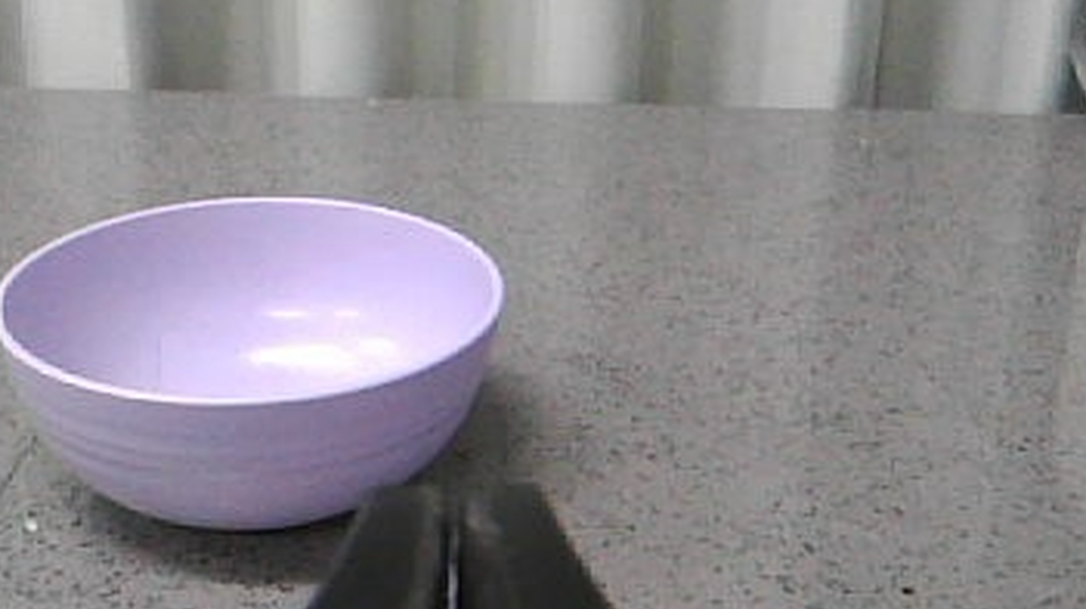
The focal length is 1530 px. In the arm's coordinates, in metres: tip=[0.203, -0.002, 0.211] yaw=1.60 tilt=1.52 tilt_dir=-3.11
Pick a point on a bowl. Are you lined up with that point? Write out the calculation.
Bowl: at (242, 363)
Going straight down, the gripper lands: below the image
Offset right in the image ≈ -0.059 m
Offset up in the image ≈ 0.298 m
Image right, in the arm's axes = (cos(yaw), sin(yaw)) = (cos(1.60), sin(1.60)) = (-0.029, 1.000)
Image up, in the arm's axes = (-sin(yaw), cos(yaw)) = (-1.000, -0.029)
Move = offset right × image right + offset up × image up = -0.059 × (-0.029, 1.000) + 0.298 × (-1.000, -0.029) = (-0.296, -0.068) m
Target = tip + move = (0.203, -0.002) + (-0.296, -0.068) = (-0.093, -0.070) m
Distance to move = √((-0.296)² + (-0.068)²) = 0.304 m
Lined up (within 0.02 m)? 0.304 ≥ 0.02, so no
